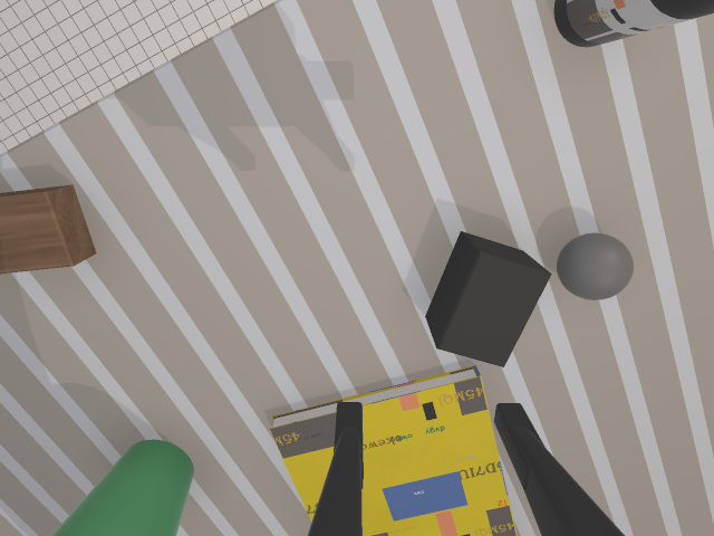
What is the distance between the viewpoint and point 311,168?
266 millimetres

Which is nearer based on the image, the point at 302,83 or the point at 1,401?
the point at 302,83

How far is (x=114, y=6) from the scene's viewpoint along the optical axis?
36.94 inches

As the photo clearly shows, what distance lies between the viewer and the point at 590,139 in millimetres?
261

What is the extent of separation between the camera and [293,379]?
321 mm

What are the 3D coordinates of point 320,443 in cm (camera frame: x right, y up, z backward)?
(-2.8, -13.6, -32.4)

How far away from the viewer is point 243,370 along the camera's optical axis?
0.317 meters

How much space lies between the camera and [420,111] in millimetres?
255

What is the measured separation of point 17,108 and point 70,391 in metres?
1.029

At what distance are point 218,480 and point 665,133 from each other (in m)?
0.417

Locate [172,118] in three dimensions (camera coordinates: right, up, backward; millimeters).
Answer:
(-112, 91, -255)

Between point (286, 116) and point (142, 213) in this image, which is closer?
point (286, 116)

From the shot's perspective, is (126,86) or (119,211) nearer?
(126,86)

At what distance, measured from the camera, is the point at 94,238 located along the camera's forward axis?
28.1cm

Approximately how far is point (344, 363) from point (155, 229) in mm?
162

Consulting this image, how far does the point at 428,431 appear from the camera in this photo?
0.321 metres

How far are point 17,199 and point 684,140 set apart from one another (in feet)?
1.327
